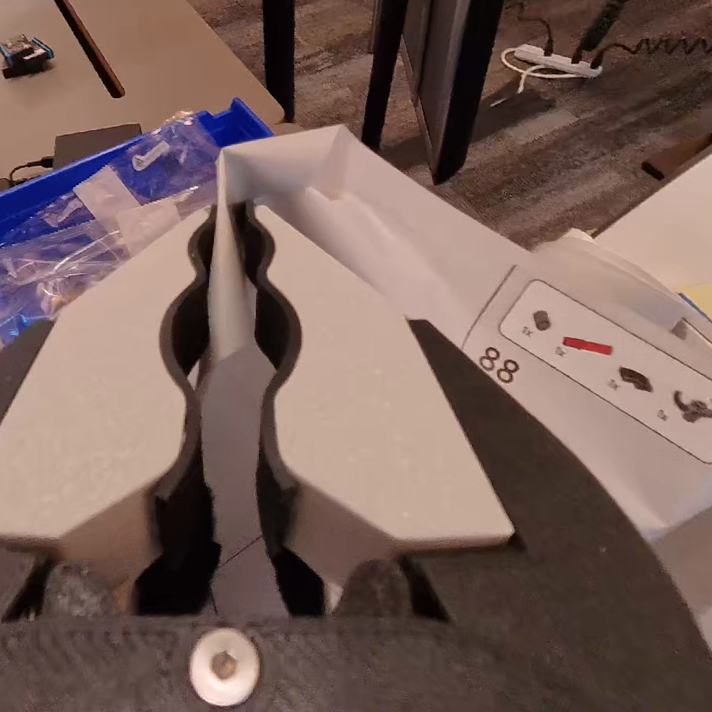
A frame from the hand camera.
- camera range to the surface at 251,389: 14.2 cm
- the surface at 39,236–the surface at 628,386 distance: 48.0 cm
- the surface at 569,132/the surface at 218,300 farther from lens: the surface at 569,132
- farther from viewpoint the surface at 367,337 vs the surface at 39,236: the surface at 39,236
- distance camera to the surface at 28,101: 64.7 cm
- depth at the surface at 628,386: 17.2 cm
